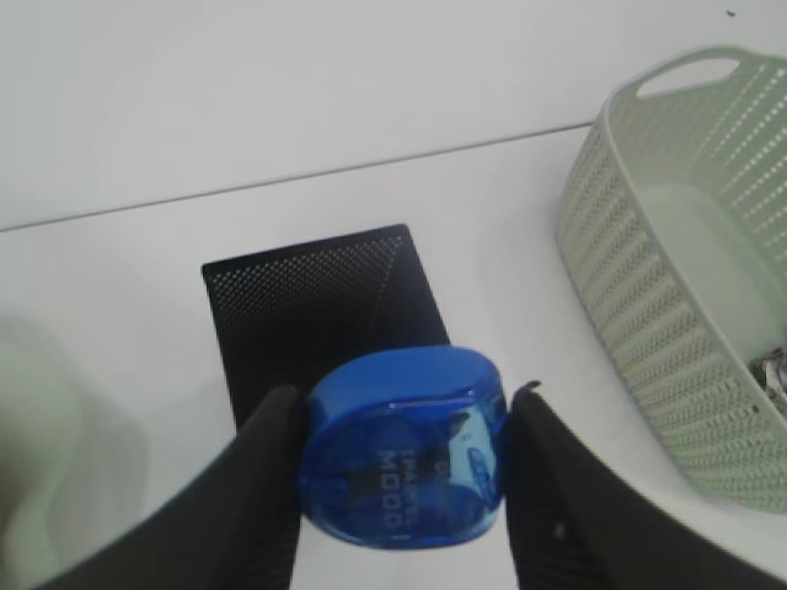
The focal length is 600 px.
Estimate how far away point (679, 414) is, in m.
0.274
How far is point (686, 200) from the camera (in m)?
0.373
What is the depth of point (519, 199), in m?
0.361
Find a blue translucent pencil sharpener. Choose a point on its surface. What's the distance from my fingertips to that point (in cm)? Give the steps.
Where the fingertips would meet: at (406, 434), depth: about 12.0 cm
Blue translucent pencil sharpener: at (400, 464), depth: about 10.2 cm
Ahead = object depth - fingertip depth = 10.2 - 12.0 = -1.8 cm
Right of the fingertips: about -0.1 cm
Down from the fingertips: about 0.0 cm
Total distance = sqrt(ahead^2 + right^2 + down^2) = sqrt((-1.8)^2 + (-0.1)^2 + 0.0^2) = 1.8 cm
